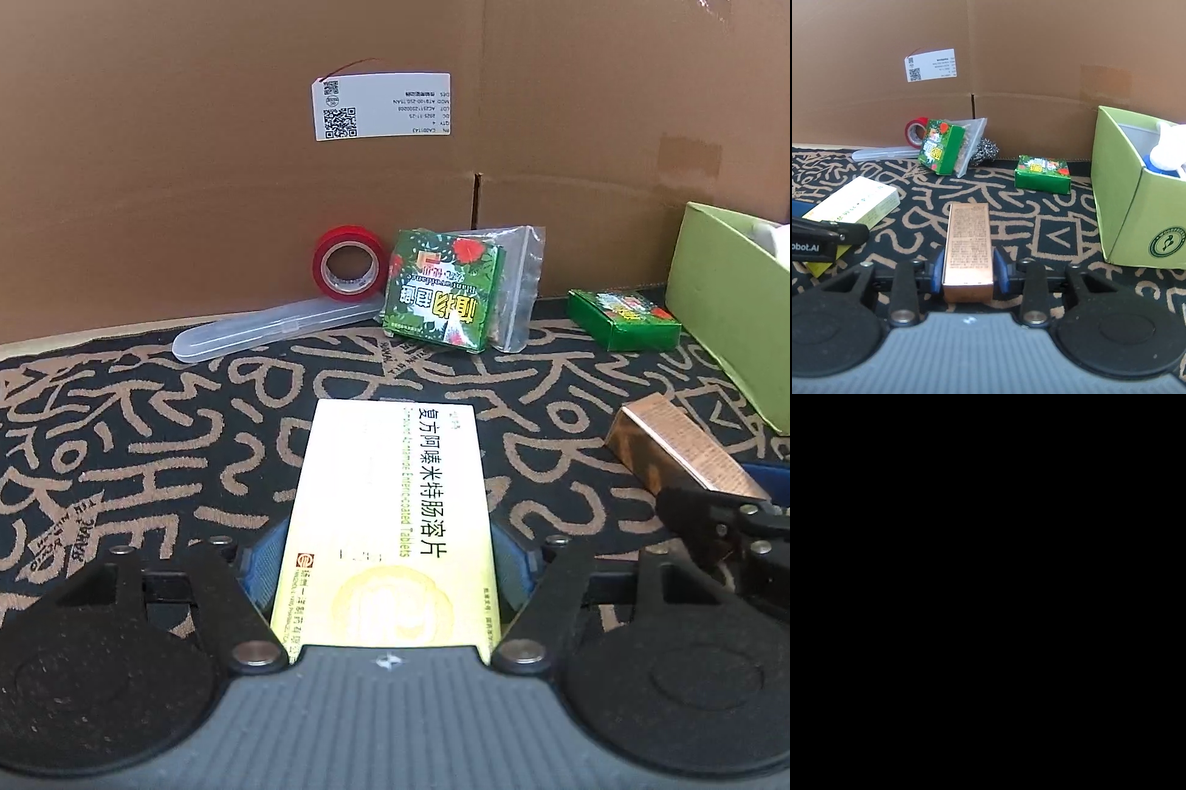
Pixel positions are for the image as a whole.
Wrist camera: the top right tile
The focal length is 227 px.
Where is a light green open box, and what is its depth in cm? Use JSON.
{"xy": [1129, 194], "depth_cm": 12.9}
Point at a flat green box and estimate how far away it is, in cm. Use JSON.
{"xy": [1042, 174], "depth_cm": 23.4}
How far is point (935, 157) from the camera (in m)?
0.28
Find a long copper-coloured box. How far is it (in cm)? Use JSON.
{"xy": [968, 239], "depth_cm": 13.1}
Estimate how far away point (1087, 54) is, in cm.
18.9
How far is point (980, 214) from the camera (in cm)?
14.9
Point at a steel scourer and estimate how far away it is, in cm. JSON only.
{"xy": [987, 150], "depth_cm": 28.5}
